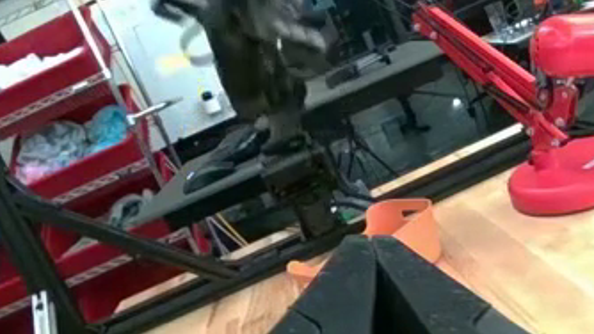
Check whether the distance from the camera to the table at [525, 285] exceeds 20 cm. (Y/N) Y.
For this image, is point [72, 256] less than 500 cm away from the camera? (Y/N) Y.
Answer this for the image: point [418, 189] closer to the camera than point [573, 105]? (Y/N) N.
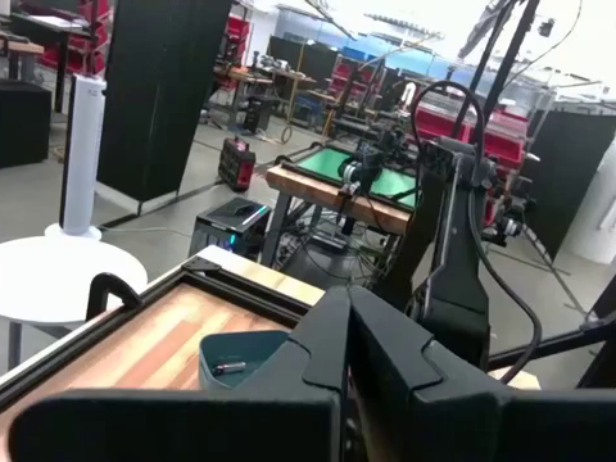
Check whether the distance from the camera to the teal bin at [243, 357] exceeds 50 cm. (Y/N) Y.
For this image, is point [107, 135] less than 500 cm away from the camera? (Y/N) Y.
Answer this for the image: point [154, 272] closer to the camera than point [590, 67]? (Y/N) Y.
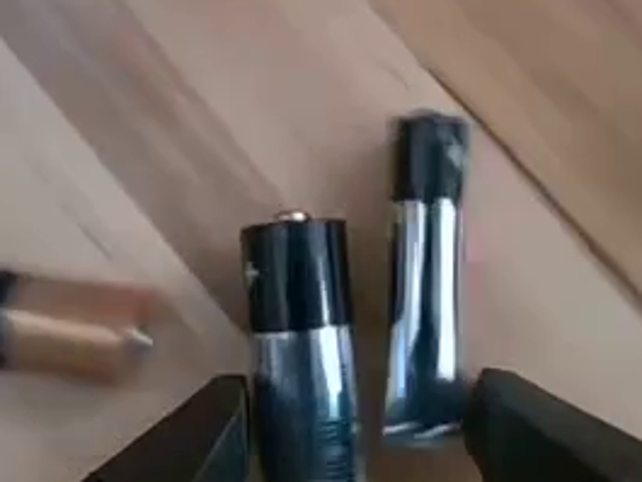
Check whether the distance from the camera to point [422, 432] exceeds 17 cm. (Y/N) N.
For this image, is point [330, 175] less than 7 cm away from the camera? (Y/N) N.
